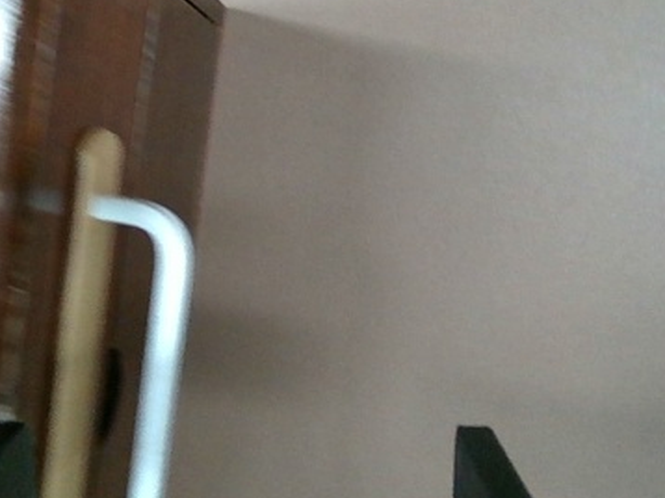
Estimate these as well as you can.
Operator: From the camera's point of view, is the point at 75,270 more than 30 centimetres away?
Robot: no
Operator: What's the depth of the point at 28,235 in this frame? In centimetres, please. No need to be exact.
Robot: 18 centimetres or so.
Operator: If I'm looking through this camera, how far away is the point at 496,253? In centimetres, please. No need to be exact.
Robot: 37 centimetres, roughly.
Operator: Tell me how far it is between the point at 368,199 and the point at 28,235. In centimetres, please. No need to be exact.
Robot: I get 21 centimetres.
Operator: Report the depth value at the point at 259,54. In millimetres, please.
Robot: 367 millimetres.
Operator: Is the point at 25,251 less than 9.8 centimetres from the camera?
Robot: no
